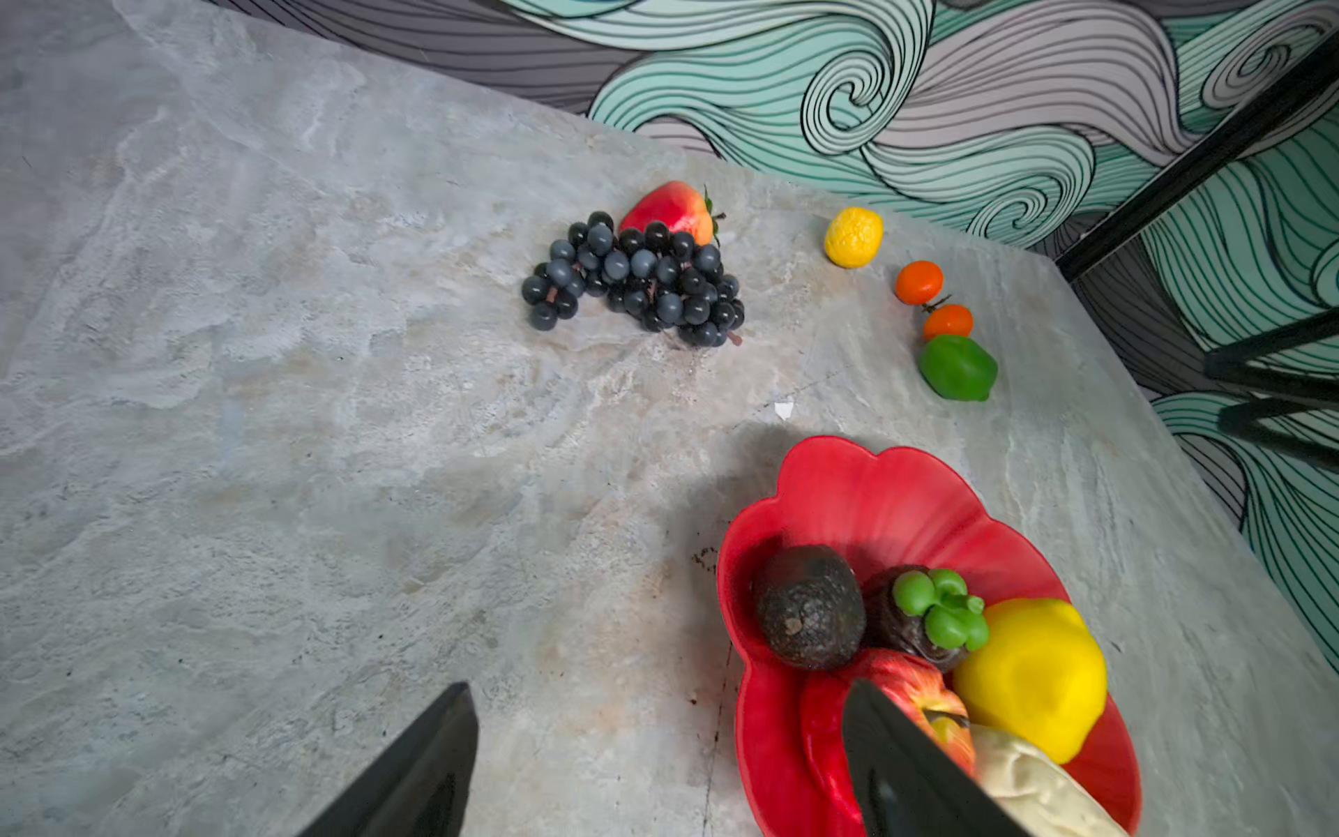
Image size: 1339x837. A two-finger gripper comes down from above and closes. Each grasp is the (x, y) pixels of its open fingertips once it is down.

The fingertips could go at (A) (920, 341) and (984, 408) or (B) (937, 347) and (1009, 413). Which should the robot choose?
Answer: A

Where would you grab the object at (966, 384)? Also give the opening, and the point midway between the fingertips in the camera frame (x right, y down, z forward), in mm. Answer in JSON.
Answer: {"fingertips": [[913, 343], [987, 411]], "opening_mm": 86, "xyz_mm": [270, -47, 436]}

